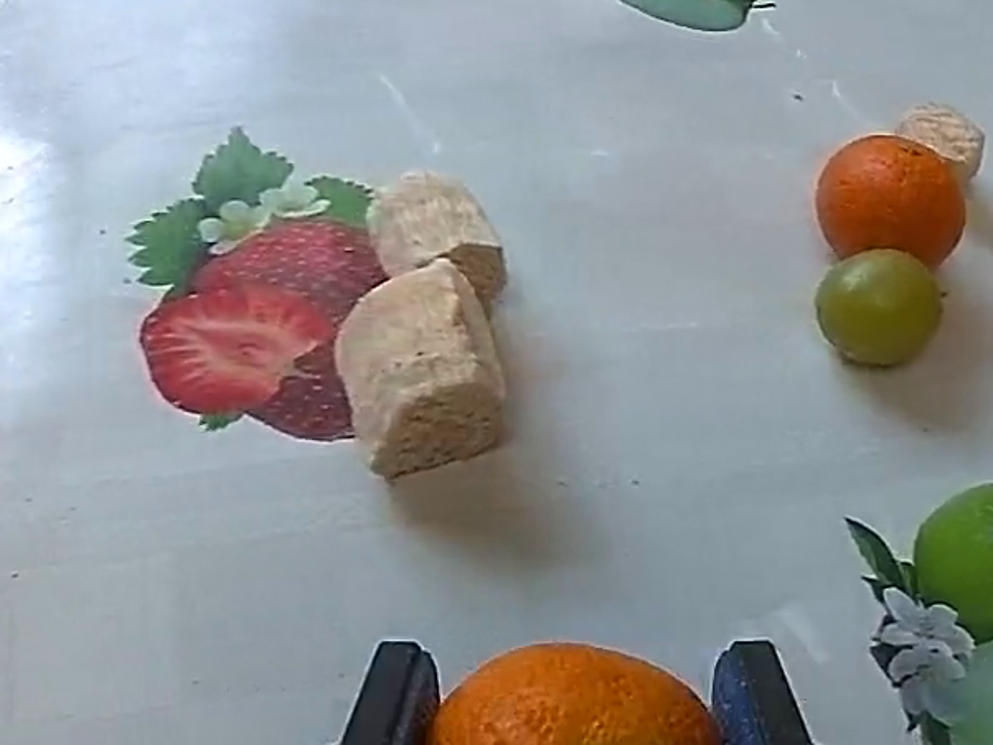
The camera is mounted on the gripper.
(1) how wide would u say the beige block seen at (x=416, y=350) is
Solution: Around 2.9 centimeters
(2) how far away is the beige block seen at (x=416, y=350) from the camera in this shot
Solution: Around 17.5 centimeters
